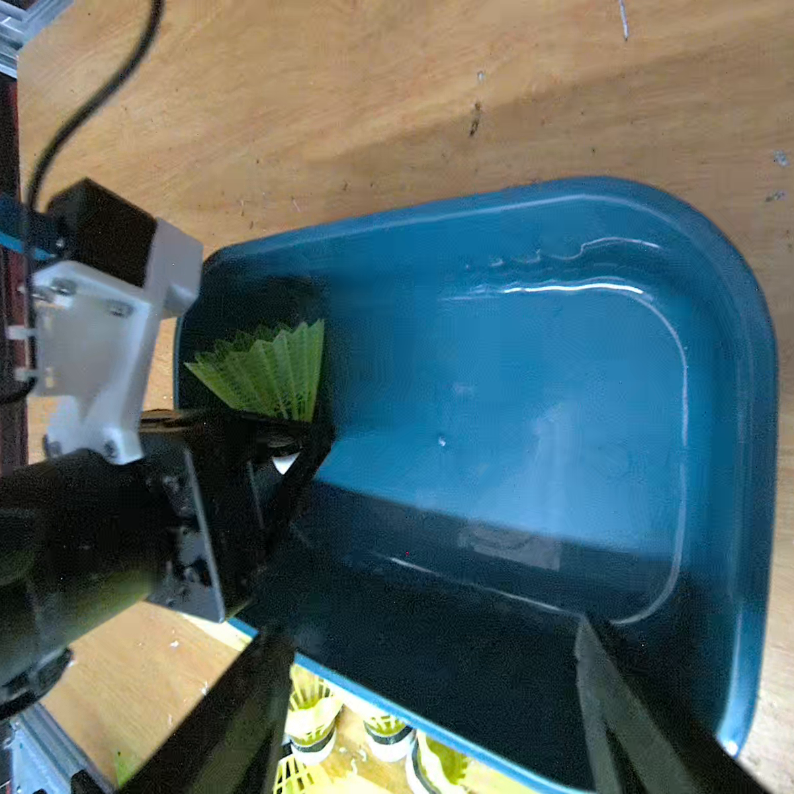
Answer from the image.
right shift needed to reach the shuttlecock at (259,370)?
Answer: no
would 0.08 metres of forward travel leave the gripper short of the shuttlecock at (259,370)
Answer: yes
